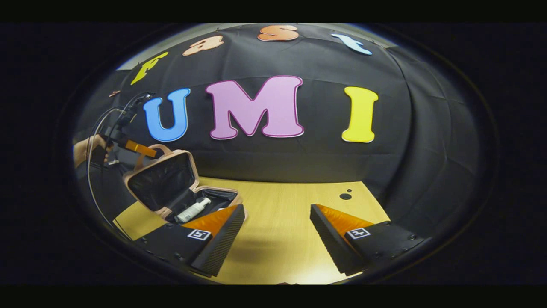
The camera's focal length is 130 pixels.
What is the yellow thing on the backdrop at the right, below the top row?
A letter I

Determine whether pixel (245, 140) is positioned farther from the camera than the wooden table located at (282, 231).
yep

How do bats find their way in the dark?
Many bats use echolocation, making sounds and listening for the echoes.

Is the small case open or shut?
The small case is open.

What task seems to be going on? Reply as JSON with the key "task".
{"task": "packing or unpacking a small case"}

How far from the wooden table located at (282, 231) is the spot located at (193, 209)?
Somewhere around 35.1 centimetres.

